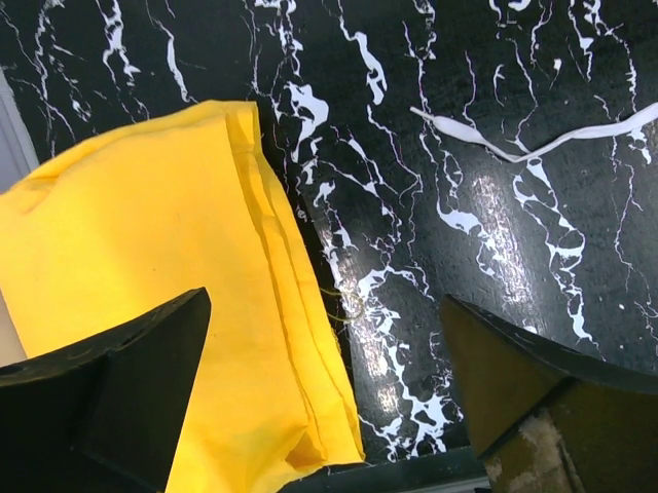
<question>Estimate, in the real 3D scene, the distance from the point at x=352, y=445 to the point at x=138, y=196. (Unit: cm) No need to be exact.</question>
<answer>approx 24 cm</answer>
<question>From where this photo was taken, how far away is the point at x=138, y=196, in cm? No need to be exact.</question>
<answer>It's roughly 27 cm from the lens.</answer>
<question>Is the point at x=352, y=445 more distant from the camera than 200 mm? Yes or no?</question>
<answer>Yes</answer>
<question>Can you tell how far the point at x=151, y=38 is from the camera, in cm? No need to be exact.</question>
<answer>Looks like 31 cm.</answer>
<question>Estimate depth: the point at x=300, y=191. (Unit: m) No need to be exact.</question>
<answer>I'd say 0.31 m.</answer>
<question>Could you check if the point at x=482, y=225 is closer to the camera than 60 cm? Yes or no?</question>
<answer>Yes</answer>
